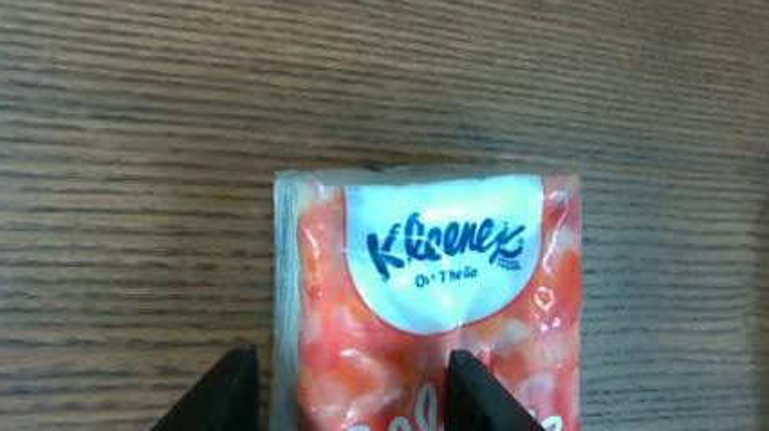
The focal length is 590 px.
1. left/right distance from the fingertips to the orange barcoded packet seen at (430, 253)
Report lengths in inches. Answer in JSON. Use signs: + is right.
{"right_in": 0.5}
